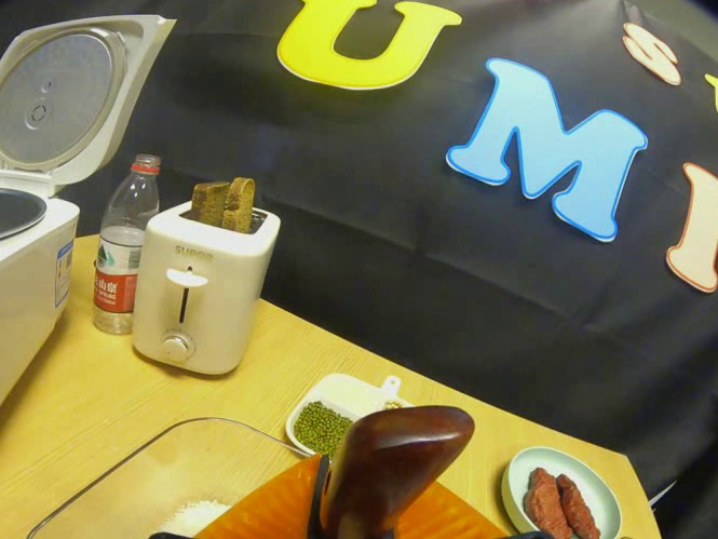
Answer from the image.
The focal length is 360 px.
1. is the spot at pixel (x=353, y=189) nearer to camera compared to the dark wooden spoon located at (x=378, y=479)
No.
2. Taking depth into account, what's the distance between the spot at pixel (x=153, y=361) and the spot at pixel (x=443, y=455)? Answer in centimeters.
36.0 cm.
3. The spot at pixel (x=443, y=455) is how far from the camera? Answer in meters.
0.061 m.
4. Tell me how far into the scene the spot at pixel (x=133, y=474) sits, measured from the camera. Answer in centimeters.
17.9 cm.
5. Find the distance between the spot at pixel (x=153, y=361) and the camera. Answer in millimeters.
319 mm.
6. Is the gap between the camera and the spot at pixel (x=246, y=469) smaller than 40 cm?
Yes.
